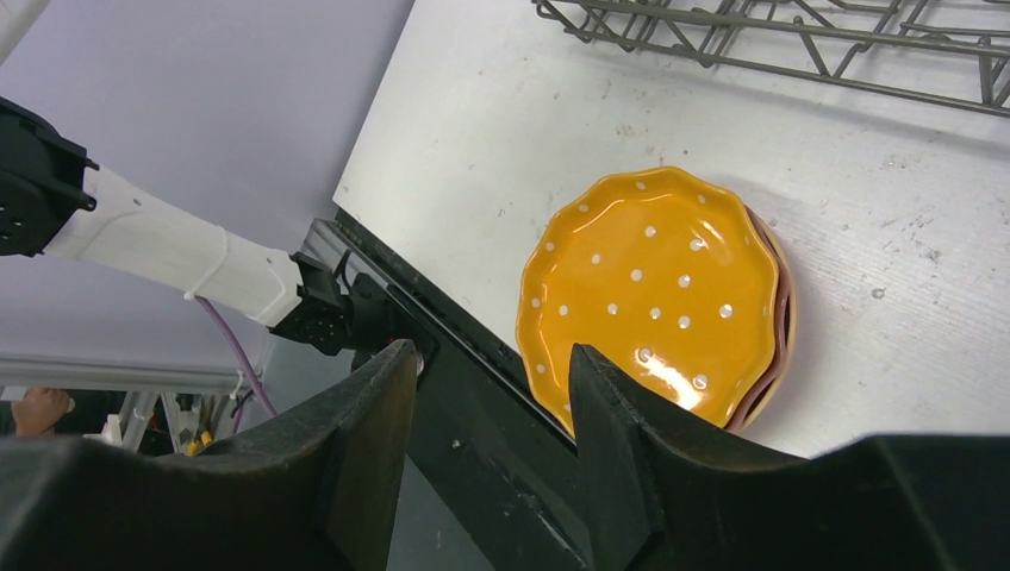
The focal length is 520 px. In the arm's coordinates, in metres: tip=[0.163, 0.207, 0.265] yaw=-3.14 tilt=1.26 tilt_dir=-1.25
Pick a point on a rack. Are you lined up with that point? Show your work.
Rack: at (920, 50)
Where the gripper would land if lowered vertically: (740, 383)
Gap right in the image ≈ 0.109 m
Gap up in the image ≈ 0.200 m
Image right, in the arm's axes = (cos(yaw), sin(yaw)) = (cos(-3.14), sin(-3.14)) = (-1.000, -0.002)
Image up, in the arm's axes = (-sin(yaw), cos(yaw)) = (0.002, -1.000)
Move = gap right · image right + gap up · image up = 0.109 · (-1.000, -0.002) + 0.200 · (0.002, -1.000) = (-0.109, -0.200) m
Target = tip + move = (0.163, 0.207) + (-0.109, -0.200) = (0.054, 0.007) m
Length of the move = √((-0.109)² + (-0.200)²) = 0.228 m
Lined up (within 0.02 m)? 0.228 ≥ 0.02, so no
